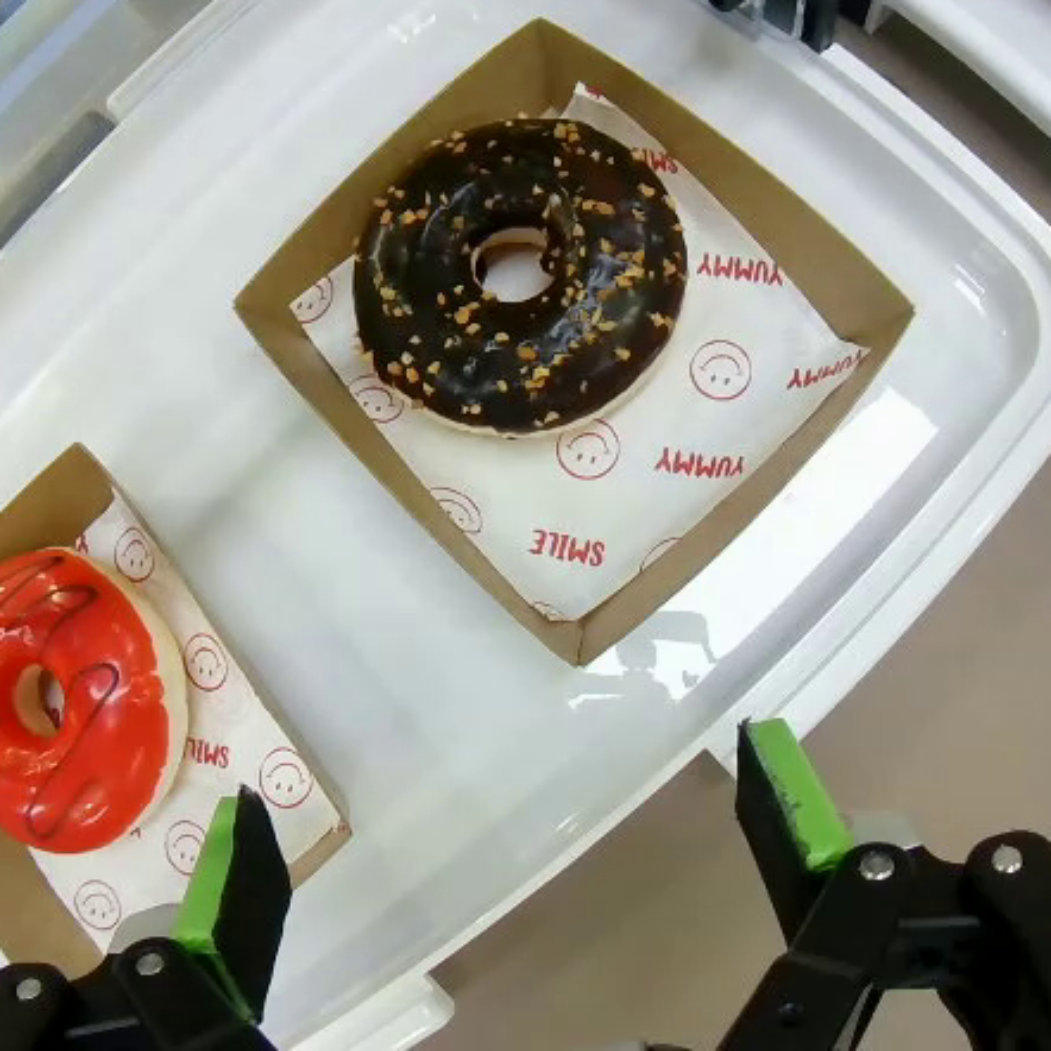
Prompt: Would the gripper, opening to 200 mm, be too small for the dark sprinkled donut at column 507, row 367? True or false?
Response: False.

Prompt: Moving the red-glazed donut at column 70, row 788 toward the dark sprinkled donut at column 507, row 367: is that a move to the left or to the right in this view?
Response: right

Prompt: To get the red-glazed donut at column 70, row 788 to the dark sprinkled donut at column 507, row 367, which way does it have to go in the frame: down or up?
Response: up

